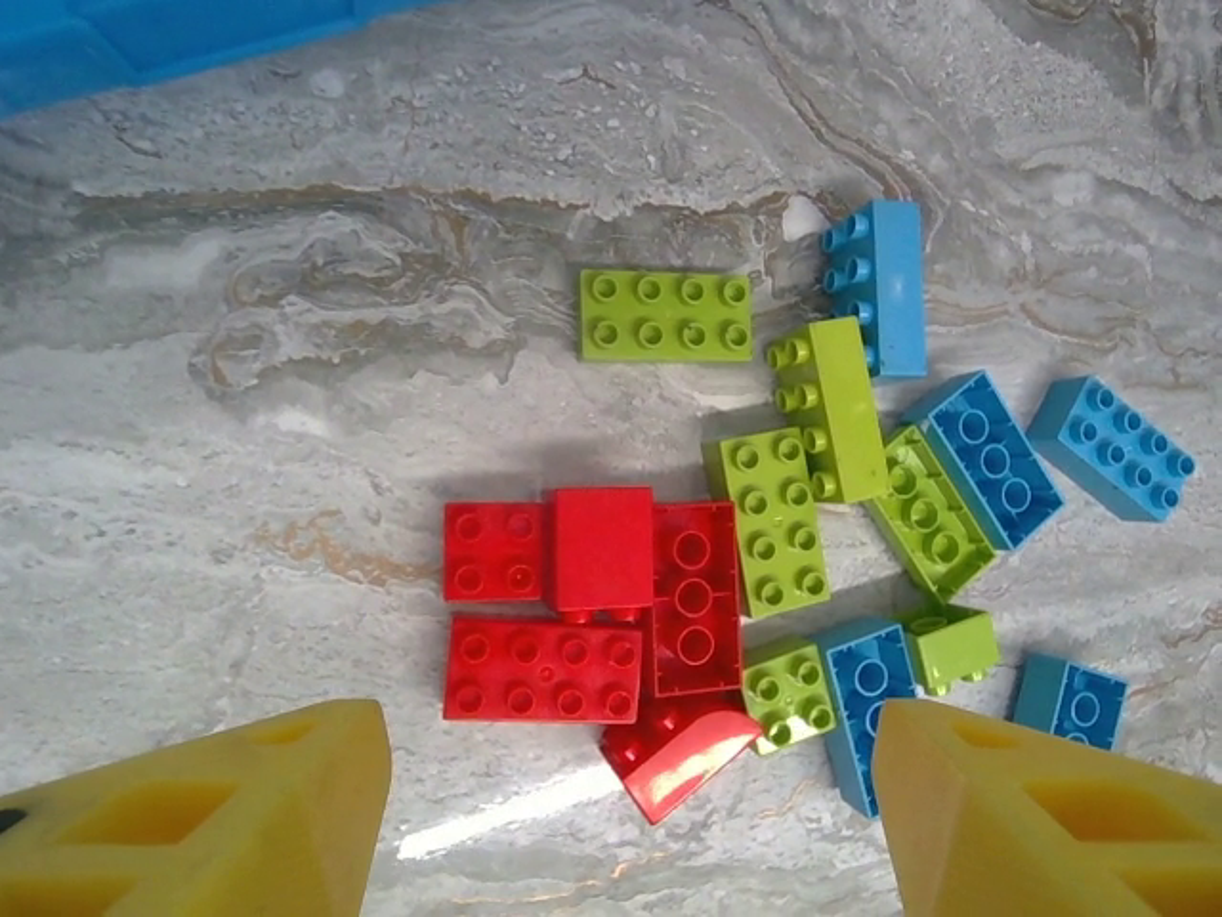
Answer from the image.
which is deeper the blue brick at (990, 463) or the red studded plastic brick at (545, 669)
The blue brick, I'd say.
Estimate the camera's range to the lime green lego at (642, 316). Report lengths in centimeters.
26.6 cm from the camera.
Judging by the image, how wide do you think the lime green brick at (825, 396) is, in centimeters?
Maybe 3.1 cm.
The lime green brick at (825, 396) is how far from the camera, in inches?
Its depth is about 10.2 in.
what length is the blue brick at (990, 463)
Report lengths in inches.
I make the blue brick at (990, 463) about 2.6 in.
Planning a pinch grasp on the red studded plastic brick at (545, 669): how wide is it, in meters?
0.032 m or so.
